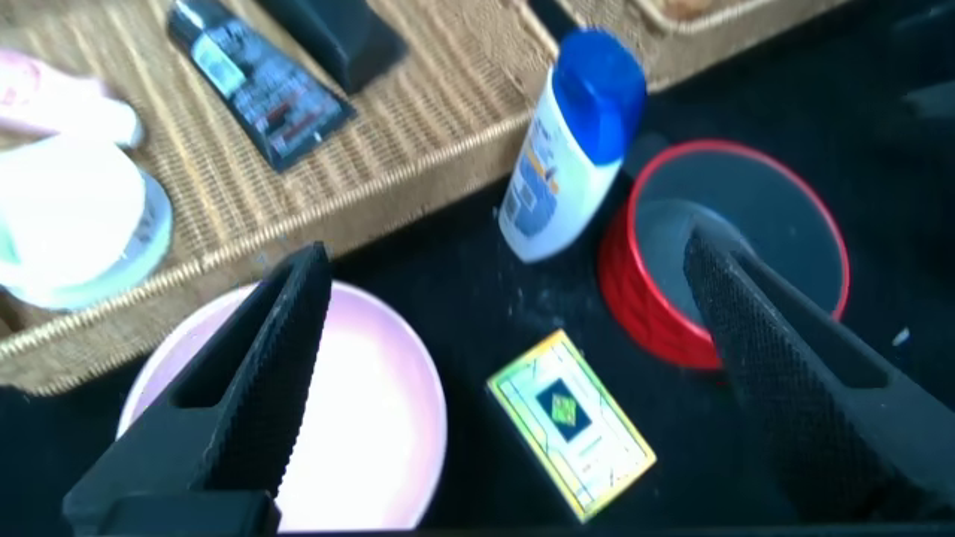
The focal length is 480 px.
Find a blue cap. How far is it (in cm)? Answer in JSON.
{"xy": [599, 82], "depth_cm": 20.5}
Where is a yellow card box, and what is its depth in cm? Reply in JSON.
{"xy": [591, 449], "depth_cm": 29.0}
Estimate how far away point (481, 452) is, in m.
0.298
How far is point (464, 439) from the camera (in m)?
0.300
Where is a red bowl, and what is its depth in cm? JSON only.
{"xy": [664, 328], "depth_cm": 29.4}
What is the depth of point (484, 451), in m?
0.299
